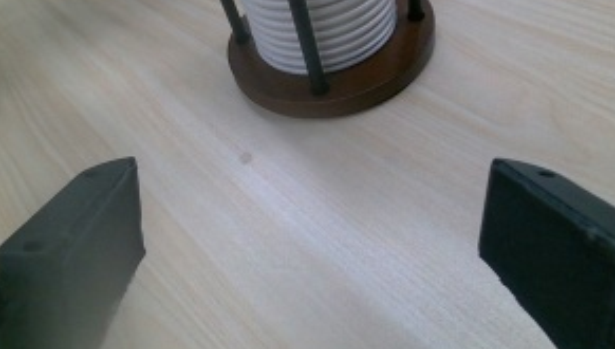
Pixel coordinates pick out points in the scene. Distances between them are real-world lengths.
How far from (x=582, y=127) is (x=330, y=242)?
109 millimetres

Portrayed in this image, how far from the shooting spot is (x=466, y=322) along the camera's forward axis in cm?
15.6

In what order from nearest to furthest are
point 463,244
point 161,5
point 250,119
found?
point 463,244 < point 250,119 < point 161,5

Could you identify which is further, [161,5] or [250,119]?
[161,5]

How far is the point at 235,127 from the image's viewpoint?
22.5cm

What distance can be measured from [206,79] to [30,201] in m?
0.111

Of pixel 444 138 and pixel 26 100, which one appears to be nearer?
pixel 444 138

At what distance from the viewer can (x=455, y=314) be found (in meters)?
0.158

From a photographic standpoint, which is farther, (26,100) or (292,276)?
(26,100)

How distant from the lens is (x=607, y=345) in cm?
6.7

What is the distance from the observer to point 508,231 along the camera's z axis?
0.282ft

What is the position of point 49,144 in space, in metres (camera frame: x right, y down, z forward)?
(-0.145, -0.017, 0.246)

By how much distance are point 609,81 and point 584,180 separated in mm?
52

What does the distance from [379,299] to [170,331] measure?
79 millimetres

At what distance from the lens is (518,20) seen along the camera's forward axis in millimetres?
228

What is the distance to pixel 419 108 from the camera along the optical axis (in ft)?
0.686

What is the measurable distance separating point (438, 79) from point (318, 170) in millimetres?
72

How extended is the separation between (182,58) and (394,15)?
12.4 cm

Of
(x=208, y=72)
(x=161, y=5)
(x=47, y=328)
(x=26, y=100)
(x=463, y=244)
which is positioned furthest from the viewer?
(x=161, y=5)

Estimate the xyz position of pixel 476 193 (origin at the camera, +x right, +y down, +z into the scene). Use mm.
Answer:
(64, 7, 181)

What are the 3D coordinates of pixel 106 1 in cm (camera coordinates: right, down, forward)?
(-15.0, -12.9, 32.4)

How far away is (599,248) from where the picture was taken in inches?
2.65

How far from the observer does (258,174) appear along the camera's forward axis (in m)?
0.206
